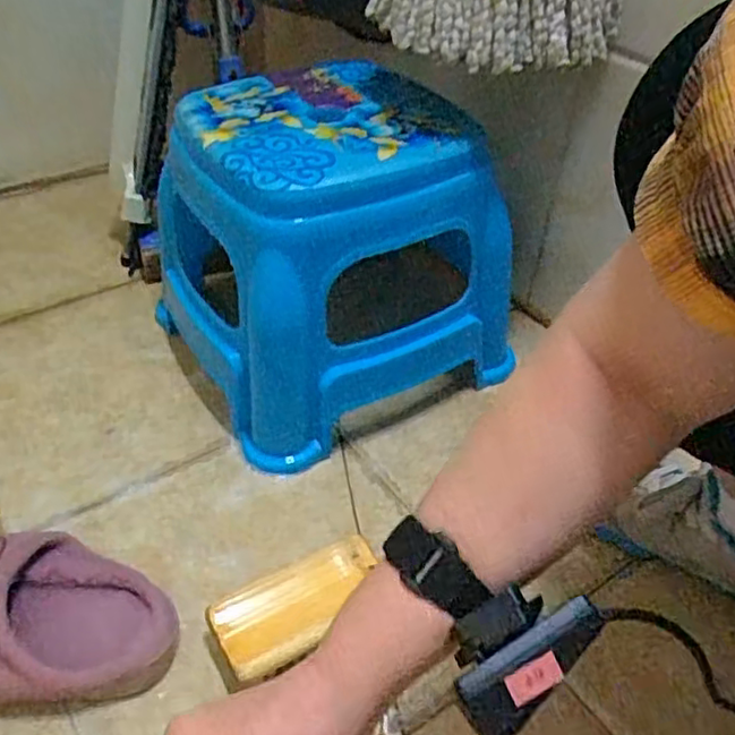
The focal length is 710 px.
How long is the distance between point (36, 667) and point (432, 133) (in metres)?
0.487

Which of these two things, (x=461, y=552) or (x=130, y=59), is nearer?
(x=461, y=552)

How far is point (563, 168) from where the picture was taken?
677mm

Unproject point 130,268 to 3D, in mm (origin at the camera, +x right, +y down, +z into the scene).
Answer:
(-290, -121, 856)

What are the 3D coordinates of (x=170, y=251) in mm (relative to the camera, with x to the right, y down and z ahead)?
(-180, -106, 639)

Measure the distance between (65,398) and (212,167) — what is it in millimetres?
294

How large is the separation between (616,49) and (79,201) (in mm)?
724

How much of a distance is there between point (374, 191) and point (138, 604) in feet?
1.144

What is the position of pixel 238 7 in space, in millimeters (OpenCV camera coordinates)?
(-151, -421, 807)

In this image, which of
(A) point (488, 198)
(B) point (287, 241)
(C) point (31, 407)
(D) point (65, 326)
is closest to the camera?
(B) point (287, 241)

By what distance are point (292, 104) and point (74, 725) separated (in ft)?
1.672

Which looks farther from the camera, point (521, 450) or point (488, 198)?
point (488, 198)

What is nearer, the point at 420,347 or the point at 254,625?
the point at 254,625

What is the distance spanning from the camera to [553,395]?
0.315 m

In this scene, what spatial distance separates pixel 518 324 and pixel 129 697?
532 mm

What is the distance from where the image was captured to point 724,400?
311 mm

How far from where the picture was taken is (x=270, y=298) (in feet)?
1.866

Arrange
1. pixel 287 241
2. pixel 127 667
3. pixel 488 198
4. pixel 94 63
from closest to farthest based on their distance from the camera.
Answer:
pixel 127 667 < pixel 287 241 < pixel 488 198 < pixel 94 63

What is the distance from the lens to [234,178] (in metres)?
0.529

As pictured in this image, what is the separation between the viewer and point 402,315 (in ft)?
2.030

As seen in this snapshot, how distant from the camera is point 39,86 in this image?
1.092 metres

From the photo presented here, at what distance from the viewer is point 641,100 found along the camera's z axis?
14.94 inches

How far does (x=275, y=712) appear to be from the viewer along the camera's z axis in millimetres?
314
